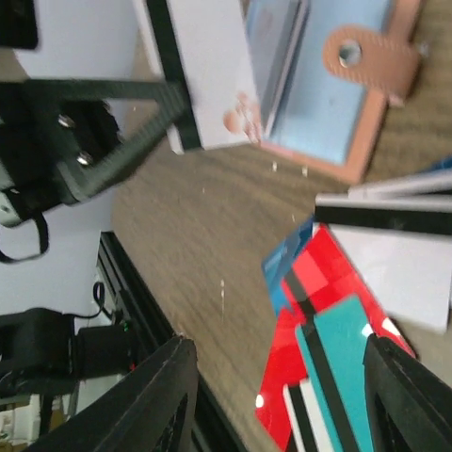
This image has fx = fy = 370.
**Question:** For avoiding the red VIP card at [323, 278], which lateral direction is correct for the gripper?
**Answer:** left

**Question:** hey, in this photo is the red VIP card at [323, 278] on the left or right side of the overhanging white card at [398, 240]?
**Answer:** left

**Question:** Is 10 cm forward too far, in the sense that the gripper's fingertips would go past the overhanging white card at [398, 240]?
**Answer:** yep

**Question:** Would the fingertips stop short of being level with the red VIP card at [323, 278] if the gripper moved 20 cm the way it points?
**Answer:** nope

